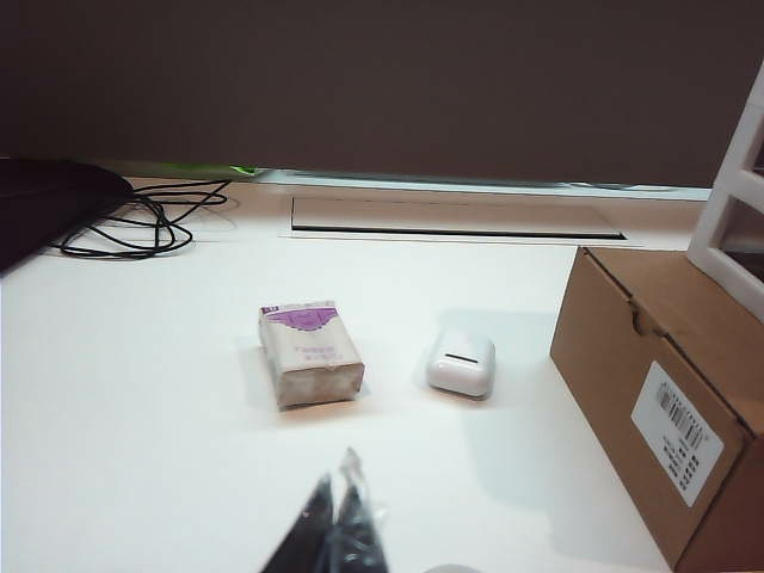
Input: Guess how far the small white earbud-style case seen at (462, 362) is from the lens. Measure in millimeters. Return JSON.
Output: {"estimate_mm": 341}
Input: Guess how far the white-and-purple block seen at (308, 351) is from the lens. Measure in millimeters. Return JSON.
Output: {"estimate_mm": 325}
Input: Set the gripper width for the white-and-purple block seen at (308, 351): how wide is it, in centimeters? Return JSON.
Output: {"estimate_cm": 5}
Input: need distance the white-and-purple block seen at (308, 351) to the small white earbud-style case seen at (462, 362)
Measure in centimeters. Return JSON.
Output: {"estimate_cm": 10}
